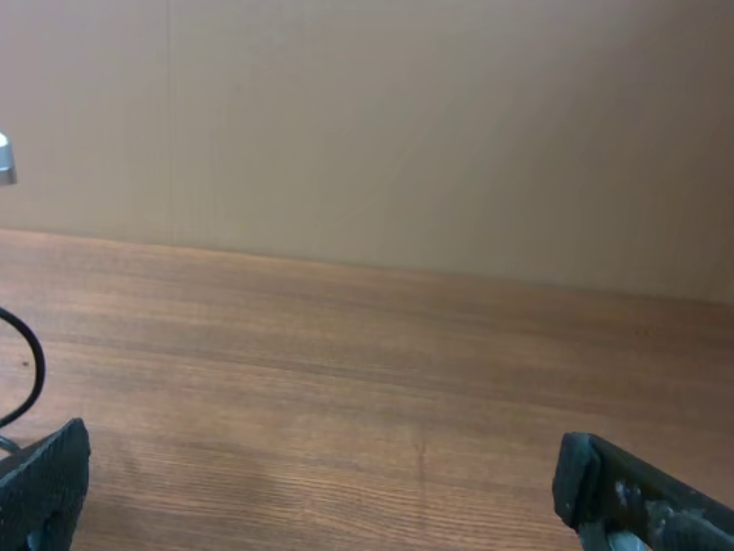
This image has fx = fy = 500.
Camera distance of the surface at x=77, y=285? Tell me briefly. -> Somewhere near 0.502 m.
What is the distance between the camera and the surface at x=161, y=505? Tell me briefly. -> It's about 0.285 m away.
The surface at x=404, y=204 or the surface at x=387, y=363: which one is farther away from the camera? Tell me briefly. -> Farther: the surface at x=404, y=204
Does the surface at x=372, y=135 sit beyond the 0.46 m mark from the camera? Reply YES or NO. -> YES
